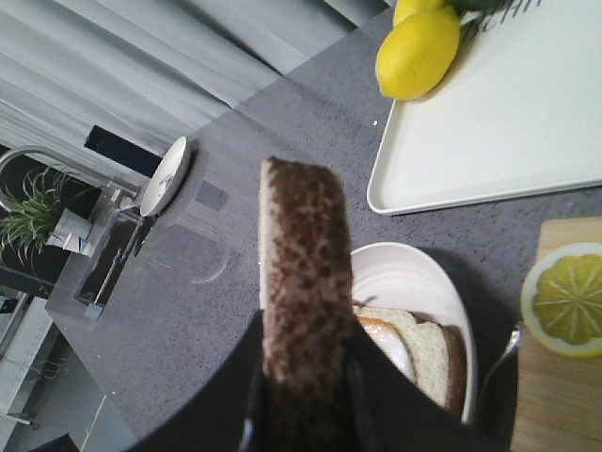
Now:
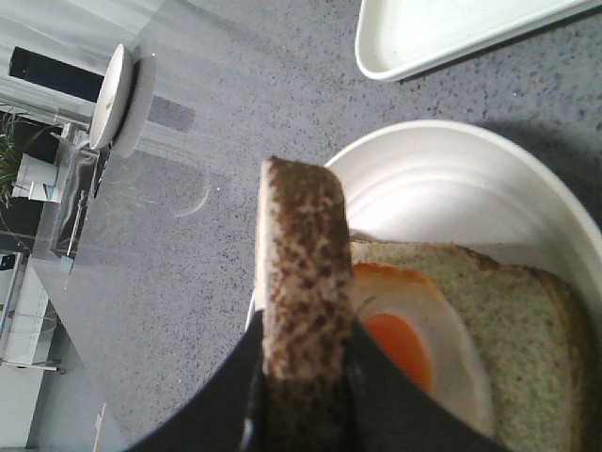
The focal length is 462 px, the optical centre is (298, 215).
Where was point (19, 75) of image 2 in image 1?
[92, 147]
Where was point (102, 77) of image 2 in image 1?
[160, 158]
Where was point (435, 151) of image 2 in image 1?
[403, 260]
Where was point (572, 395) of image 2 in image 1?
[445, 383]
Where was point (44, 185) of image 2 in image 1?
[80, 239]
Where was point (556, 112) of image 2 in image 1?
[465, 249]
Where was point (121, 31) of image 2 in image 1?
[184, 126]
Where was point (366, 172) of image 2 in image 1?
[365, 266]
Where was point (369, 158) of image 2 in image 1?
[367, 258]
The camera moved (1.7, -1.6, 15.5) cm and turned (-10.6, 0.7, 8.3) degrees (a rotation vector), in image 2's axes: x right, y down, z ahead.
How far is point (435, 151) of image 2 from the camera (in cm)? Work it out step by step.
Same point in image 1: (403, 260)
Lens distortion: small
Corrected for the turn = (403, 260) rotated by (10.6, -0.7, -8.3) degrees = (396, 159)
Disparity in x = 396 - 435 = -39 px
Pixels from centre = 396 - 298 = 98 px
Depth = (focal length * move right - pixels from centre * move ahead) / disparity = (462 * 1.7 - 98 * 15.5) / (-39) = (785.4 - 1519) / (-39) = -733.6 / (-39) = 18.8 cm
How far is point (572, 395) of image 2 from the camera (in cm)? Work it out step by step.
Same point in image 1: (445, 383)
Lens distortion: small
Corrected for the turn = (445, 383) rotated by (10.6, -0.7, -8.3) degrees = (448, 270)
Disparity in y = 270 - 395 = -125 px
Pixels from centre = 270 - 215 = 55 px
Depth = (focal length * move down - pixels from centre * move ahead) / disparity = (462 * (-1.6) - 55 * 15.5) / (-125) = (-739.2 - 852.5) / (-125) = -1591.7 / (-125) = 12.7 cm
